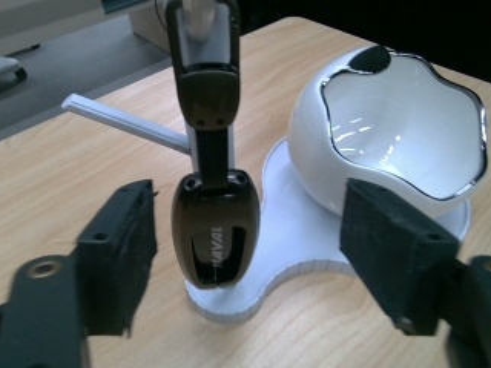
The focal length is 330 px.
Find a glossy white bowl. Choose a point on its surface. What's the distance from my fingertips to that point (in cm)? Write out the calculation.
Where the fingertips would meet: at (241, 206), depth ≈ 11.4 cm
Glossy white bowl: at (388, 128), depth ≈ 27.8 cm
Forward = object depth − fingertip depth = 27.8 − 11.4 = 16.4 cm
Right of the fingertips ≈ 13.8 cm
Down from the fingertips ≈ -5.5 cm
Total distance = √(forward² + right² + down²) = √(16.4² + 13.8² + (-5.5)²) = 22.1 cm
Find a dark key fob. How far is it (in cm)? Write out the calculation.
Pixel: (217, 215)
Edge pixels: (174, 234), (258, 224)
Apparent size = √((258 − 174)² + (234 − 224)²) = 85 px
True size ≈ 3.8 cm
Distance = focal length × true size / apparent size = 330 × 3.8 / 85 = 14.8 cm
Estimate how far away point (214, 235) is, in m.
0.152
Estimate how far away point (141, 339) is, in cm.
22.2
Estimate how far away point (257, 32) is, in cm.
52.2
